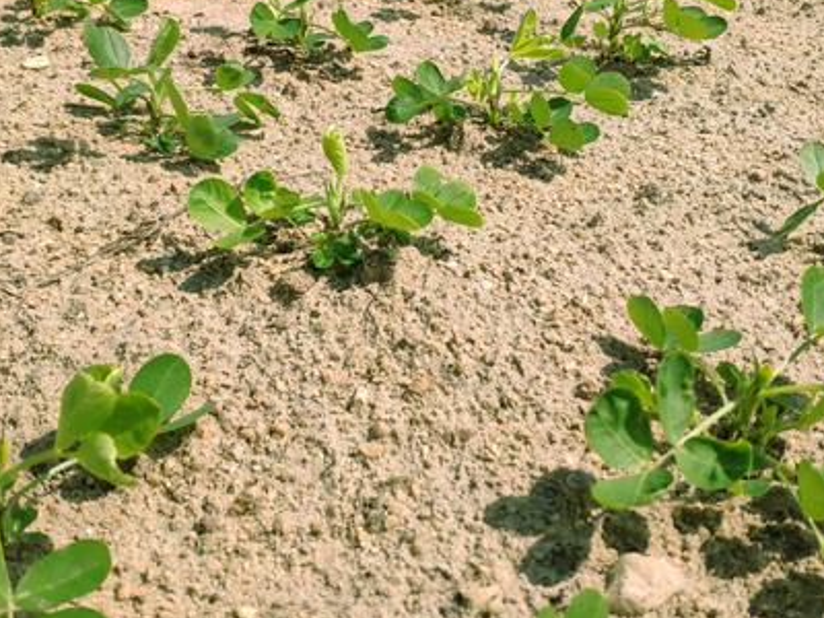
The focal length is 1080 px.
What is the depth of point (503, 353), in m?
0.486
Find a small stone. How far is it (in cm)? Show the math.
Pixel: (643, 584)
Endpoints: (608, 594), (684, 571)
Apparent size = sqrt((684 - 608)^2 + (594 - 571)^2) = 79 px
Physical size: about 2.9 cm
Depth = focal length * physical size / apparent size = 1080 * 2.9 / 79 = 39.6 cm
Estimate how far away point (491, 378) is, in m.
0.473
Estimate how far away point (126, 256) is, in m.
0.537
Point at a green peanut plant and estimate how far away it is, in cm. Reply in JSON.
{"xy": [771, 408], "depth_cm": 42.7}
